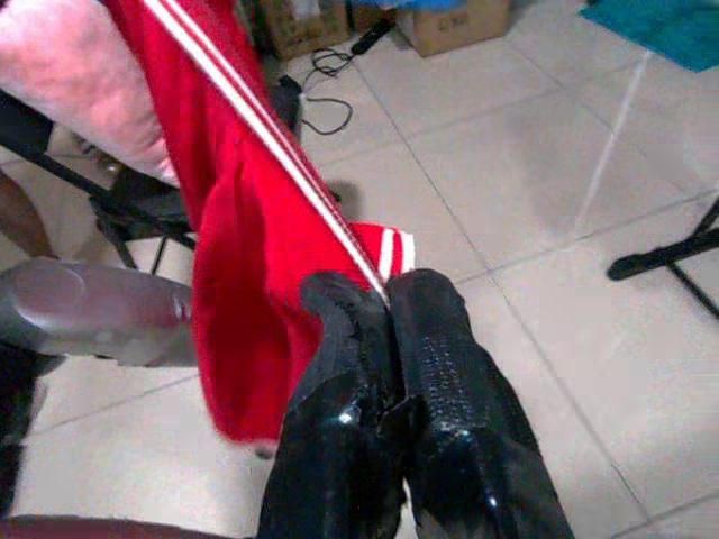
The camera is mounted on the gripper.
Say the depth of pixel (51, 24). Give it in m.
0.644

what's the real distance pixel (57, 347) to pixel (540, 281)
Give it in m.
0.919

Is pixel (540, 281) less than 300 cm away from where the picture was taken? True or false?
True

